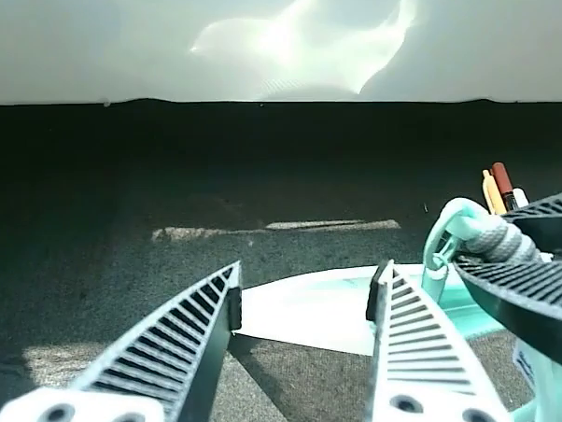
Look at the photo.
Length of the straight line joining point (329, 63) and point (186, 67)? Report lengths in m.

about 0.158m

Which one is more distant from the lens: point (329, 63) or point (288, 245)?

point (329, 63)

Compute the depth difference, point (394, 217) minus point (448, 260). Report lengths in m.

about 0.251m

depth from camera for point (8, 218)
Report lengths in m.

about 0.449m

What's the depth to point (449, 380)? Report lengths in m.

about 0.084m

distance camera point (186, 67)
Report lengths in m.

about 0.464m

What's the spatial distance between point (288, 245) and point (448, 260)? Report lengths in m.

about 0.245m

